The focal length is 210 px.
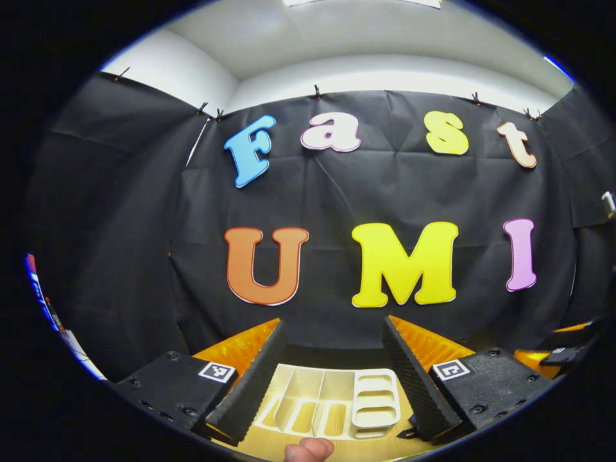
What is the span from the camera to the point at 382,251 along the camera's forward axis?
1.754ft

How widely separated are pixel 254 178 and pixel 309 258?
37.5cm

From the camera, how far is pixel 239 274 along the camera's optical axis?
603 millimetres

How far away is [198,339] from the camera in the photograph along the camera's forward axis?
1.955 feet

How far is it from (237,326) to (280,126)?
2.786 ft

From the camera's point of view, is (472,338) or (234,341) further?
(472,338)

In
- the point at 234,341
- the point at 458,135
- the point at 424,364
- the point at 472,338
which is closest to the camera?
the point at 424,364

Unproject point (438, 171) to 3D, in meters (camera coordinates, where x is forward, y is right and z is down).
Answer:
(0.528, 0.413, -0.226)

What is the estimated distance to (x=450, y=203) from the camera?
1.659ft

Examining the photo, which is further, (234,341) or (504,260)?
(504,260)

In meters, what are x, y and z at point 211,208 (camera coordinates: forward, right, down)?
(0.669, -0.350, -0.092)

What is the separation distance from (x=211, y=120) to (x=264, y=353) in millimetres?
1086

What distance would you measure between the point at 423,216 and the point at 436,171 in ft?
0.619

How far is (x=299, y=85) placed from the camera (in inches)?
30.81

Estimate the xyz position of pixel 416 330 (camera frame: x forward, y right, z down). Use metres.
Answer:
(0.102, 0.067, 0.074)

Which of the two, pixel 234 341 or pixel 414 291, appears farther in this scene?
pixel 414 291

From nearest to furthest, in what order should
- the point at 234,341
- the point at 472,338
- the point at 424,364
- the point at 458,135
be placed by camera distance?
the point at 424,364 < the point at 234,341 < the point at 472,338 < the point at 458,135

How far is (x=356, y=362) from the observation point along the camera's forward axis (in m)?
0.499

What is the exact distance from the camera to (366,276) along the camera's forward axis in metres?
0.533

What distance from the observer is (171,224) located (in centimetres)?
64.3

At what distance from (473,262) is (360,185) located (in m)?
0.442

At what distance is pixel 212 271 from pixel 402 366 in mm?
655

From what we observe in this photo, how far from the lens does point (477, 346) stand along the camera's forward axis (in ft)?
1.230
